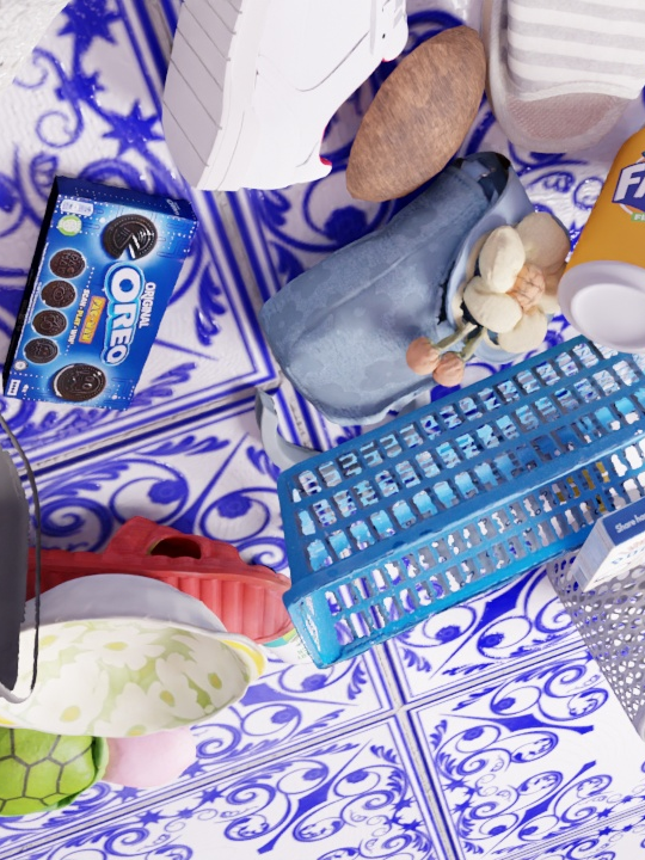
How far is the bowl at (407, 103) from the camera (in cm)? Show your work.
Edges: (469, 27), (364, 201)
Real size across the line of sight ≈ 11.4 cm
Size in pixels = √((469 - 364)² + (201 - 27)²) = 203 px
Focal length ≈ 1100 px
Distance from the camera = focal length × real size / size in pixels = 1100 × 11.4 / 203 = 61.8 cm
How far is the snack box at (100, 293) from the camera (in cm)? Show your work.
Edges: (127, 188), (70, 404)
Real size across the line of sight ≈ 13.4 cm
Size in pixels = √((127 - 70)² + (404 - 188)²) = 223 px
Distance from the camera = focal length × real size / size in pixels = 1100 × 13.4 / 223 = 66.1 cm
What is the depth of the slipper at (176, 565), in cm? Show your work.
Edges: (40, 554), (289, 615)
Real size across the line of sight ≈ 19.3 cm
Size in pixels = √((289 - 40)² + (615 - 554)²) = 256 px
Distance from the camera = focal length × real size / size in pixels = 1100 × 19.3 / 256 = 82.9 cm
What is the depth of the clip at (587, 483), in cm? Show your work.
Edges: (599, 460), (599, 513)
Real size across the line of sight ≈ 4.5 cm
Size in pixels = 513 - 460 = 53 px
Distance from the camera = focal length × real size / size in pixels = 1100 × 4.5 / 53 = 93.4 cm
